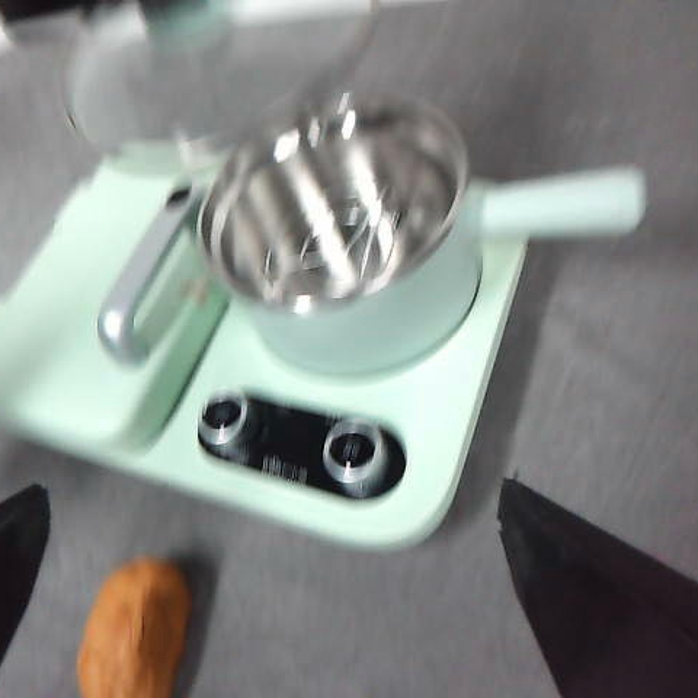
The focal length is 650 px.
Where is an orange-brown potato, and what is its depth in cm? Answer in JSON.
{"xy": [131, 650], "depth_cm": 36.4}
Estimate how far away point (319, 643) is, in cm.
38.0
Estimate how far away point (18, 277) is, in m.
0.660
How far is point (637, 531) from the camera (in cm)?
35.4
